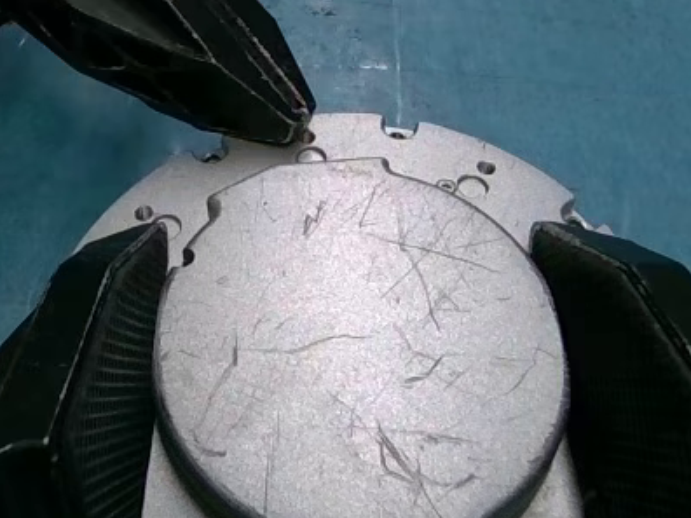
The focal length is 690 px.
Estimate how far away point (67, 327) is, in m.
0.07
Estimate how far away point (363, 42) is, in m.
0.21
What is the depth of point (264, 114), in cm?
11.5
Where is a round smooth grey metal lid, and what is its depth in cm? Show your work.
Position in the image: (358, 353)
Edges: (173, 282), (546, 465)
Size in pixels = √((546 - 173)² + (465 - 282)²) = 415 px
Physical size ≈ 4.9 cm
Distance from the camera = focal length × physical size / size in pixels = 690 × 4.9 / 415 = 8.1 cm
